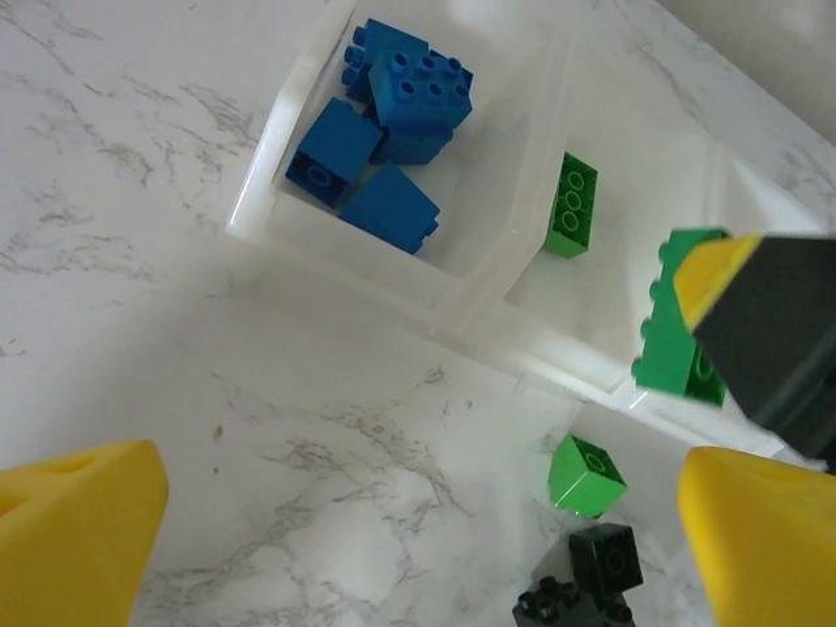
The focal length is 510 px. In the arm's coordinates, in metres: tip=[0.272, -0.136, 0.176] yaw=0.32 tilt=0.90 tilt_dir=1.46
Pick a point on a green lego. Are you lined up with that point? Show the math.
Green lego: at (584, 480)
Where the gripper would land, going straight down: (256, 459)
Error right in the image ~ 0.172 m
Error up in the image ~ -0.010 m
Image right, in the arm's axes = (cos(yaw), sin(yaw)) = (cos(0.32), sin(0.32)) = (0.949, 0.315)
Image up, in the arm's axes = (-sin(yaw), cos(yaw)) = (-0.315, 0.949)
Move = error right * image right + error up * image up = 0.172 * (0.949, 0.315) + (-0.010) * (-0.315, 0.949) = (0.166, 0.045) m
Goal = tip + move = (0.272, -0.136) + (0.166, 0.045) = (0.438, -0.091) m
Length of the move = sqrt(0.166**2 + 0.045**2) = 0.172 m
Lined up (within 0.02 m)? 0.172 >= 0.02, so no
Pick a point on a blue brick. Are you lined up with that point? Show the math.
Blue brick: at (335, 150)
Where the gripper would land, going straight down: (256, 459)
Error right in the image ~ 0.018 m
Error up in the image ~ 0.149 m
Image right, in the arm's axes = (cos(yaw), sin(yaw)) = (cos(0.32), sin(0.32)) = (0.949, 0.315)
Image up, in the arm's axes = (-sin(yaw), cos(yaw)) = (-0.315, 0.949)
Move = error right * image right + error up * image up = 0.018 * (0.949, 0.315) + 0.149 * (-0.315, 0.949) = (-0.030, 0.147) m
Goal = tip + move = (0.272, -0.136) + (-0.030, 0.147) = (0.242, 0.011) m
Length of the move = sqrt((-0.030)**2 + 0.147**2) = 0.150 m
Lined up (within 0.02 m)? 0.150 >= 0.02, so no
